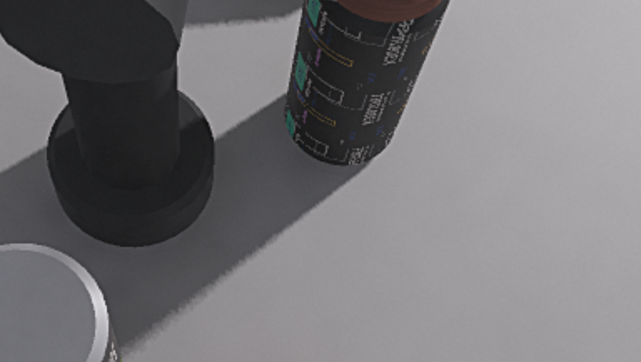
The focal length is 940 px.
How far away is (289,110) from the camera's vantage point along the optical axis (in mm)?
483

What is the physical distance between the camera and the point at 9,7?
295mm

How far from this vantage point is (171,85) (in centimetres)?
38.3

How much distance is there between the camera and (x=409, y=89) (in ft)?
1.460

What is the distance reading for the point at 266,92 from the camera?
0.512m
